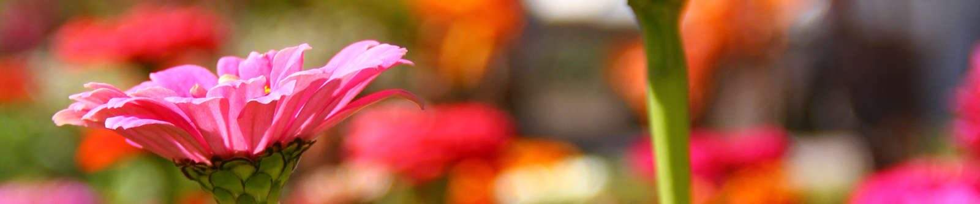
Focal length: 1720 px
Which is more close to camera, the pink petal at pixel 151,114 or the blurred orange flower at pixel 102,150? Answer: the pink petal
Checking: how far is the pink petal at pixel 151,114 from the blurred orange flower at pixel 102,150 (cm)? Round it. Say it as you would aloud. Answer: fifty-four centimetres
